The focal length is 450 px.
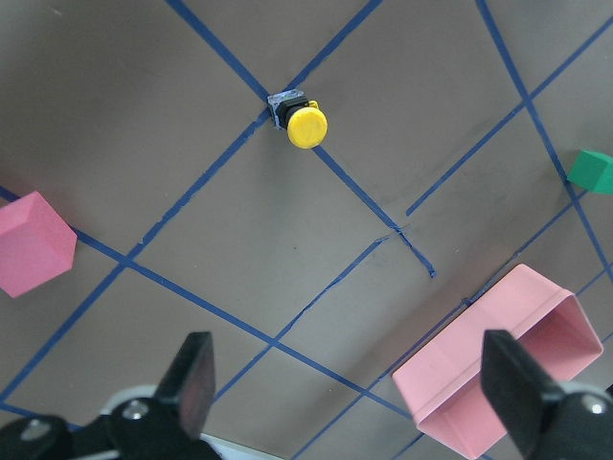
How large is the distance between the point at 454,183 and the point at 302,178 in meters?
0.222

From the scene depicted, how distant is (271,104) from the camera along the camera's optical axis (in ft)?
1.457

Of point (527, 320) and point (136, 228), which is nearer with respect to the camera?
point (136, 228)

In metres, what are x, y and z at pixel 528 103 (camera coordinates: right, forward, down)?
(0.278, 0.582, -0.162)

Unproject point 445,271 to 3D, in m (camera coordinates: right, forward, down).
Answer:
(0.203, 0.692, 0.067)

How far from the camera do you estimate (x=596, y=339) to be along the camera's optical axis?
768 millimetres

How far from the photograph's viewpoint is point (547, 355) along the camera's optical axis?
853 millimetres

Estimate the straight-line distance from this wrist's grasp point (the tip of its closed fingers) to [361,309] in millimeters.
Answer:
519

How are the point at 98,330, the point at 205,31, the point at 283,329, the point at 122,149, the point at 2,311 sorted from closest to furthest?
1. the point at 205,31
2. the point at 122,149
3. the point at 2,311
4. the point at 98,330
5. the point at 283,329

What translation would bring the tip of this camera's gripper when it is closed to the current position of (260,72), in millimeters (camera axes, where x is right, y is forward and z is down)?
(-65, 285, -193)

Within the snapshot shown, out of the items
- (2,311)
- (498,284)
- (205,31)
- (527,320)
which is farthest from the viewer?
(498,284)

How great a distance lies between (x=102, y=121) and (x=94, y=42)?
0.226 feet

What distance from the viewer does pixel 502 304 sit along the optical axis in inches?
28.38

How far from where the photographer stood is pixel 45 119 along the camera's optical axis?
400mm

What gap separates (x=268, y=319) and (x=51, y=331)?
0.851 ft

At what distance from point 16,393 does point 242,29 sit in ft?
1.621

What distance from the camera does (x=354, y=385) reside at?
75.7 centimetres

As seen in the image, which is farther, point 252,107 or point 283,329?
point 283,329

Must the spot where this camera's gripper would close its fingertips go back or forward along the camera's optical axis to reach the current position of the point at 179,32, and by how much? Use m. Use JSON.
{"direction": "forward", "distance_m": 0.243}

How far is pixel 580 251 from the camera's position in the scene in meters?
0.791

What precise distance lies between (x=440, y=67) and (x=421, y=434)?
2.415ft

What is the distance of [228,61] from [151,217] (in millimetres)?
182

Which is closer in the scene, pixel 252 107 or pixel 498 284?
pixel 252 107

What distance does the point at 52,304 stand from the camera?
49.2 centimetres

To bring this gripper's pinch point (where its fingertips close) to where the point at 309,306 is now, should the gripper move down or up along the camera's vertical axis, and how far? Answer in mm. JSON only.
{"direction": "down", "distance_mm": 71}

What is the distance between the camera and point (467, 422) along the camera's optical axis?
2.648ft

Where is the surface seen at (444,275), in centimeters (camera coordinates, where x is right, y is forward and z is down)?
(20.3, 69.5, 7.3)
